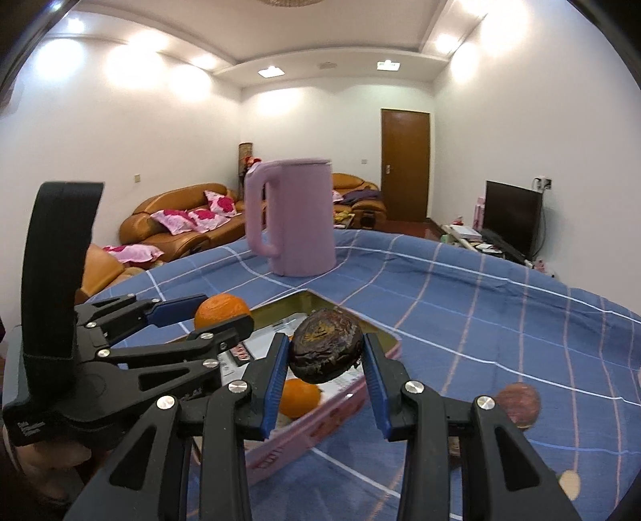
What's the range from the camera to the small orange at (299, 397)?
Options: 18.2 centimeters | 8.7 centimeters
18.2 centimeters
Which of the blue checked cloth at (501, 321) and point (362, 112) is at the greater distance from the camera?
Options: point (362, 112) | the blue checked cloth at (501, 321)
point (362, 112)
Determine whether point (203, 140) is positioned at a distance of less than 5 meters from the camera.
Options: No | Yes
Yes
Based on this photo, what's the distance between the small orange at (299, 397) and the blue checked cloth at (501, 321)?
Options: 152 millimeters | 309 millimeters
309 millimeters
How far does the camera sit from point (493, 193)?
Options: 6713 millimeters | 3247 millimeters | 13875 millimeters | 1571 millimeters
1571 millimeters
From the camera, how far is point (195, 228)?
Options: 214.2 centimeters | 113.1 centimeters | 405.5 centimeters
214.2 centimeters
